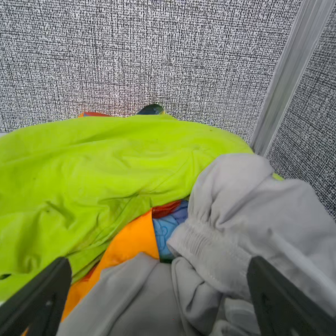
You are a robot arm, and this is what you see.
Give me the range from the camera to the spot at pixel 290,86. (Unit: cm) 39.0
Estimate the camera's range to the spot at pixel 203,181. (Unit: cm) 17.6
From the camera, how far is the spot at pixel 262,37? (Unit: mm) 370
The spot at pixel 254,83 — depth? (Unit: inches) 16.4
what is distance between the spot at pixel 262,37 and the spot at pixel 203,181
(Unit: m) 0.353
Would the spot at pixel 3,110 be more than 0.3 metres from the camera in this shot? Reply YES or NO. YES
